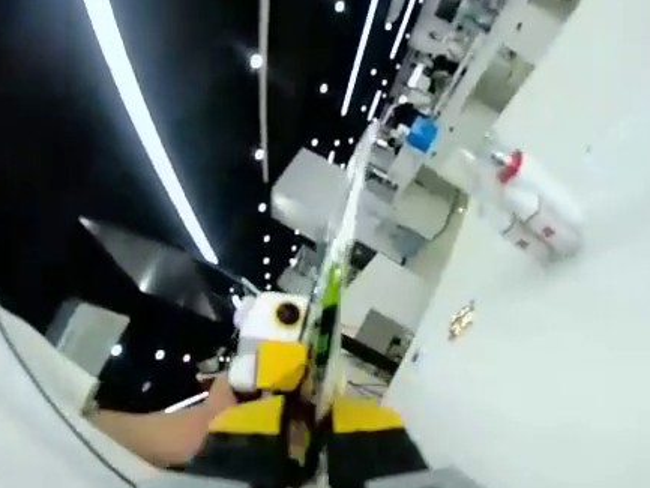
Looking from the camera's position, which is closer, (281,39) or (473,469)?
(473,469)

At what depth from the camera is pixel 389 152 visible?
512.3cm

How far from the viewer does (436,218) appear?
3.72m

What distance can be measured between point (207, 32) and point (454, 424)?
2980 mm

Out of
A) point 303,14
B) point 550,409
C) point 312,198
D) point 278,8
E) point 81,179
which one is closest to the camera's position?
point 550,409

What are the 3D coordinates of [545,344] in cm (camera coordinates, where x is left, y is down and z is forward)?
(-23.5, 10.2, 25.9)

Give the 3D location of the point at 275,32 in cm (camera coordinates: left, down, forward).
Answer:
(50.4, -234.6, 286.8)

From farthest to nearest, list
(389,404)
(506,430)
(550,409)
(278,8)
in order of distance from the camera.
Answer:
1. (278,8)
2. (389,404)
3. (506,430)
4. (550,409)

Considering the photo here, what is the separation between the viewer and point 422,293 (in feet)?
7.14

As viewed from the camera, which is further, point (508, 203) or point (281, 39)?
point (281, 39)

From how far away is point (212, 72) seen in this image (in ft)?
8.24

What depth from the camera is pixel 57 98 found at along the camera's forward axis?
4.333 ft

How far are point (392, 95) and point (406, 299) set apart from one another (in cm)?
447.9

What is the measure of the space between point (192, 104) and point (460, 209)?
307.8cm

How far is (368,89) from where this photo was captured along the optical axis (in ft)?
17.69

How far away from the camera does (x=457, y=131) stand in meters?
2.46

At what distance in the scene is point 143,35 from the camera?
1625mm

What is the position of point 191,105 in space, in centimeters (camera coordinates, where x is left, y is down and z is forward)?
(122.7, -131.3, 255.4)

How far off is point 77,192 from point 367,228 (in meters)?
3.75

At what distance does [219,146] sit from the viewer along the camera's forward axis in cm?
332.7

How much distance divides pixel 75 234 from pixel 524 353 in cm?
291.4

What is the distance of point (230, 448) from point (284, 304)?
195mm

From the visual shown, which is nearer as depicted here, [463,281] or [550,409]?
[550,409]
